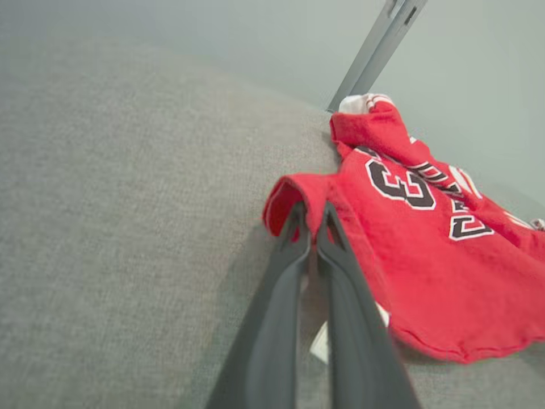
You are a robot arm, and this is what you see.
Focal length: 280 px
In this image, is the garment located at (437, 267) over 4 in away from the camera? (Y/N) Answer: Y
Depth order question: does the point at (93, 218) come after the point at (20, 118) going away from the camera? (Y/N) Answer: N
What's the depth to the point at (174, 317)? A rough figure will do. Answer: 6 in
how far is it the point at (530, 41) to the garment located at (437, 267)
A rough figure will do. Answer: 27 in
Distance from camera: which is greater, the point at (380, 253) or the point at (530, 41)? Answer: the point at (530, 41)
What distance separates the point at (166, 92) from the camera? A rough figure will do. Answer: 10 in
